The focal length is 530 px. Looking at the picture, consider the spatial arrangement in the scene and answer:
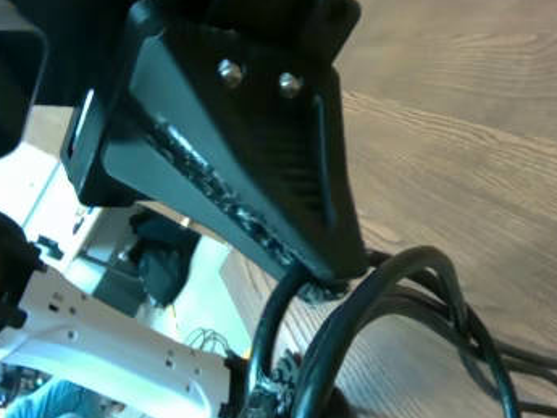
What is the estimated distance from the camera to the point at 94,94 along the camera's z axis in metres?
0.161

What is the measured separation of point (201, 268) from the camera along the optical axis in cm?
322.9

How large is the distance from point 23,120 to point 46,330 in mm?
277

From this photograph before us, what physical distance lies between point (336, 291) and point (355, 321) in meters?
0.036

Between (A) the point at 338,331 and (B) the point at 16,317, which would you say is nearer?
(A) the point at 338,331

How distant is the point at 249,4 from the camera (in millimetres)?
151

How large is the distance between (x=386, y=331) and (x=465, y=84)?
32.9 cm

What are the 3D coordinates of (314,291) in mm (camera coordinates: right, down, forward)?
(9, 19, 123)

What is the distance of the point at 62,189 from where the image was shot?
344.2cm

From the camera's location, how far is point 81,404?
1775 mm

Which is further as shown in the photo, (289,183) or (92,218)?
(92,218)

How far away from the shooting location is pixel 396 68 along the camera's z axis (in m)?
0.827

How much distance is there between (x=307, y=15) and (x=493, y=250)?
0.404 metres

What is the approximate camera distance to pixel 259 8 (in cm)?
15.3

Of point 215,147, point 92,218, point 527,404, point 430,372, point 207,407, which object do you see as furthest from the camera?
point 92,218

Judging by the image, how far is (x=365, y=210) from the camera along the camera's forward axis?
714 mm

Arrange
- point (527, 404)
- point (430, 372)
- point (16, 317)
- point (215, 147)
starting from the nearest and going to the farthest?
point (215, 147)
point (16, 317)
point (527, 404)
point (430, 372)

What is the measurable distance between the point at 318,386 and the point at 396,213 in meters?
0.589

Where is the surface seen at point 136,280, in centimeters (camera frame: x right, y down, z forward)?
(-99.4, 50.2, 376.6)

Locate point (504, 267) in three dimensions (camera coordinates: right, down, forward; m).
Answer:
(0.211, 0.054, 0.474)

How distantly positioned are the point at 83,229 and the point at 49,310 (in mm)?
3282

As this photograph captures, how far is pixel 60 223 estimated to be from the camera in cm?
350.4

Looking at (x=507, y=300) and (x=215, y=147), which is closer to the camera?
(x=215, y=147)
